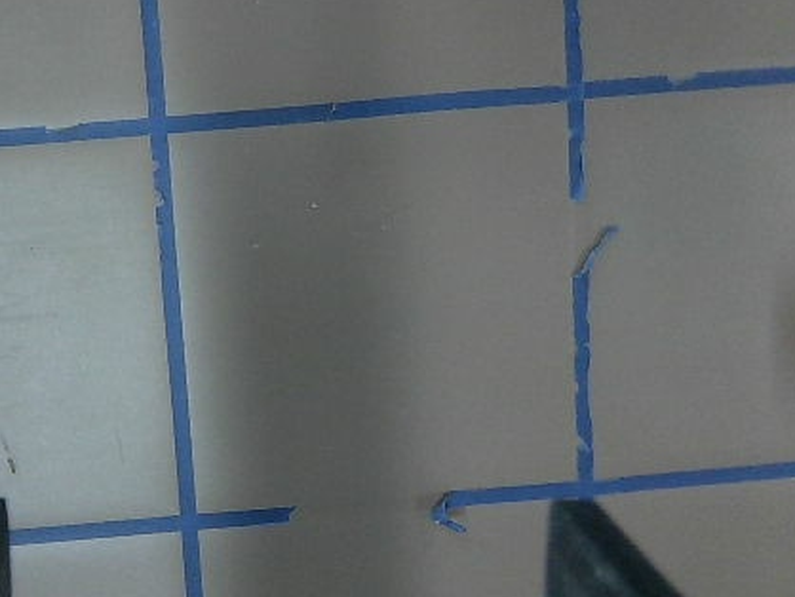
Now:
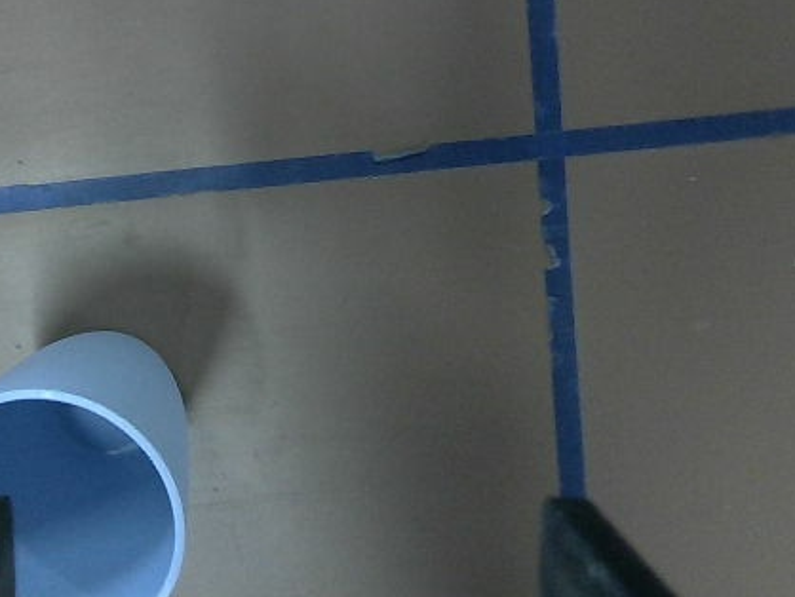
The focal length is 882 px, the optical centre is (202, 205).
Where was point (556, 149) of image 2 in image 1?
[161, 128]
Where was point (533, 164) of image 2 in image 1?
[147, 137]
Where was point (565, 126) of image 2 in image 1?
[167, 113]
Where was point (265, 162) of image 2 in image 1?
out of view
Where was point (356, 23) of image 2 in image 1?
[33, 43]
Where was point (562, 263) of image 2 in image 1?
[165, 202]
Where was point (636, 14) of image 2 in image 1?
[208, 44]
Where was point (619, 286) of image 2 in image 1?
[202, 217]
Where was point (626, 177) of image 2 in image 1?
[205, 147]
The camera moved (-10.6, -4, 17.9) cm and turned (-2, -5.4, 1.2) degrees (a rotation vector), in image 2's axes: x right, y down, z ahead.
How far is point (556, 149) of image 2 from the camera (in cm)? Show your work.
Match in image 1: (161, 128)
Lens distortion: small
With the camera's turn undone = (161, 128) rotated by (2, 5.4, -1.2) degrees = (242, 97)
Parallax in x = 242 - 556 = -314 px
Pixels from centre = 242 - 202 = 40 px
Depth = (focal length * move right - pixels from centre * move ahead) / parallax = (882 * (-10.6) - 40 * 17.9) / (-314) = (-9349.2 - 716) / (-314) = -10065.2 / (-314) = 32.1 cm
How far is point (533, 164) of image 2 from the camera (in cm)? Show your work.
Match in image 1: (147, 137)
Lens distortion: small
With the camera's turn undone = (147, 137) rotated by (2, 5.4, -1.2) degrees = (228, 106)
Parallax in x = 228 - 533 = -305 px
Pixels from centre = 228 - 202 = 26 px
Depth = (focal length * move right - pixels from centre * move ahead) / parallax = (882 * (-10.6) - 26 * 17.9) / (-305) = (-9349.2 - 465.4) / (-305) = -9814.6 / (-305) = 32.2 cm
